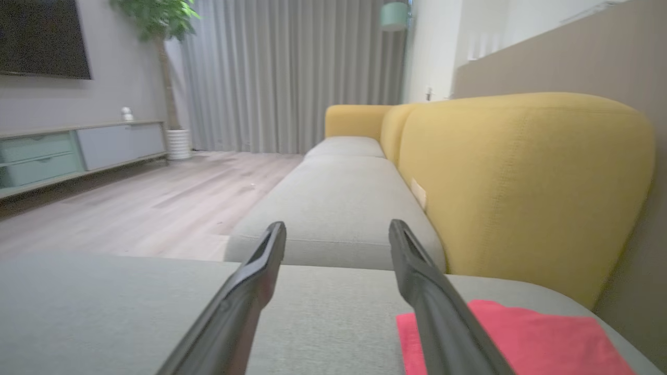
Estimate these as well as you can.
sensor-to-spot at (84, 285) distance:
1.2ft.
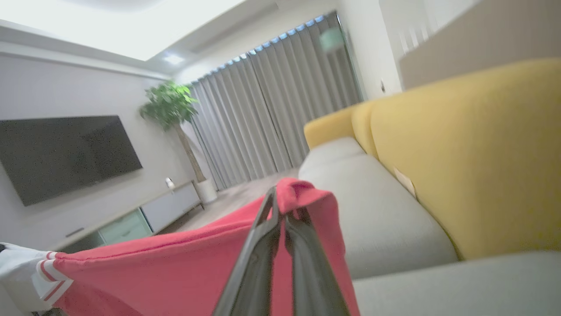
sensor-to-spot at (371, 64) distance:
7.2ft.
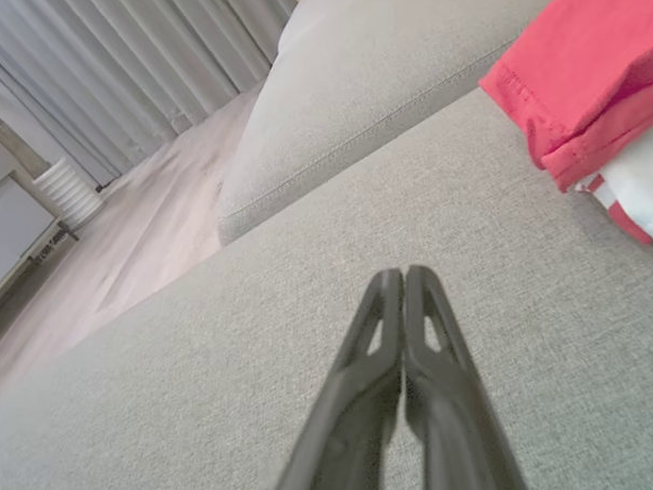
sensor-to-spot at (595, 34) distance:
0.7ft.
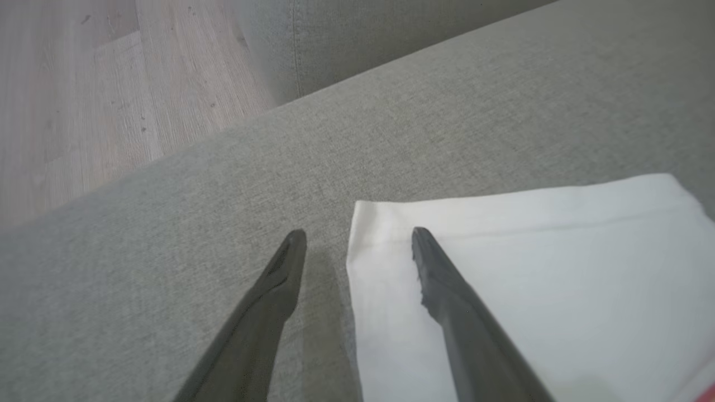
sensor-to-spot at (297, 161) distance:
0.4ft.
